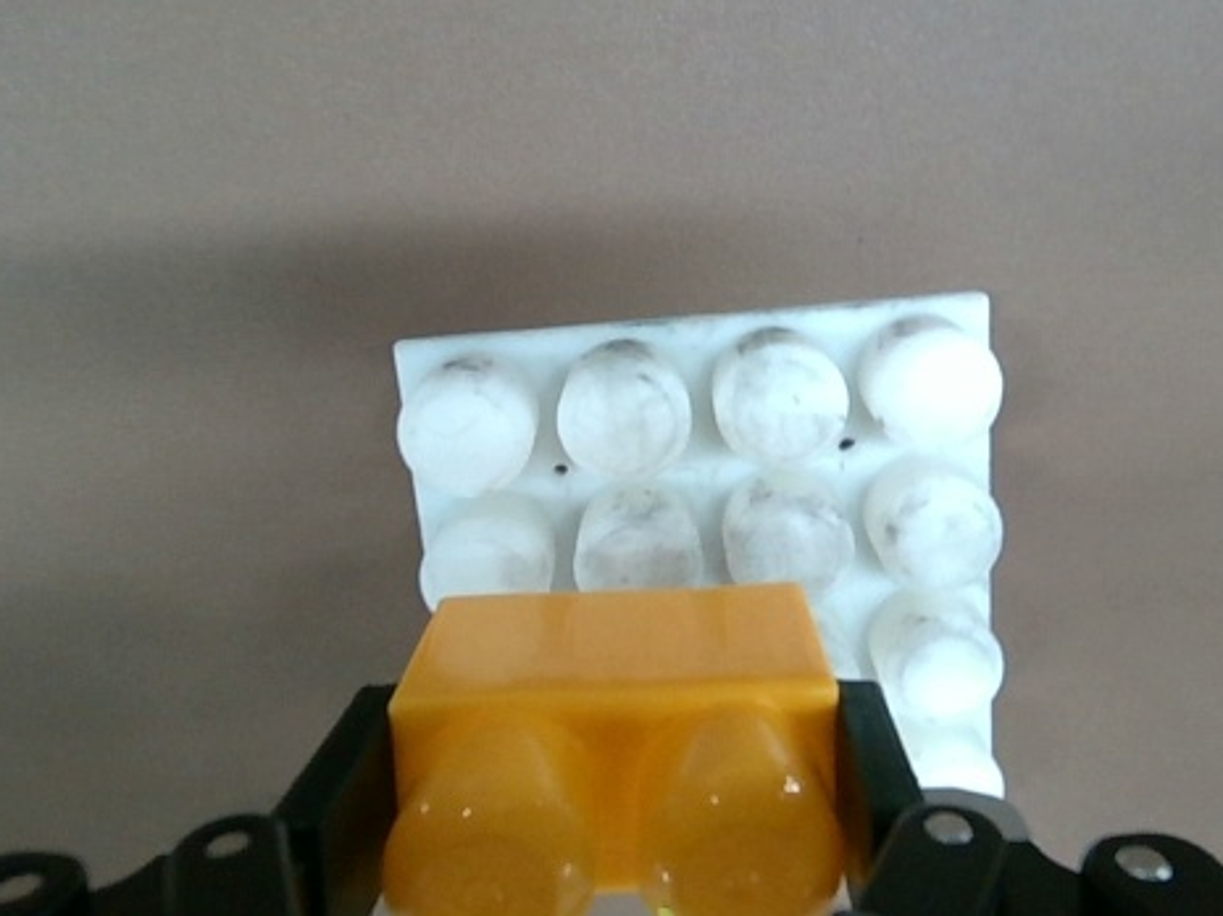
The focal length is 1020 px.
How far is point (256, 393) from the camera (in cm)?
21.6
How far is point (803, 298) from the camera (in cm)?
21.6
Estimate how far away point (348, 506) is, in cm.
22.3
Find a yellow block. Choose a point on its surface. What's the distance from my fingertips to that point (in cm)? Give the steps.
Where the fingertips would meet: pixel (622, 726), depth: about 16.4 cm
Yellow block: pixel (614, 754), depth: about 13.5 cm
Forward = object depth - fingertip depth = 13.5 - 16.4 = -2.9 cm
Right of the fingertips: about 0.1 cm
Down from the fingertips: about -0.7 cm
Distance = sqrt(forward^2 + right^2 + down^2) = sqrt((-2.9)^2 + 0.1^2 + (-0.7)^2) = 3.0 cm
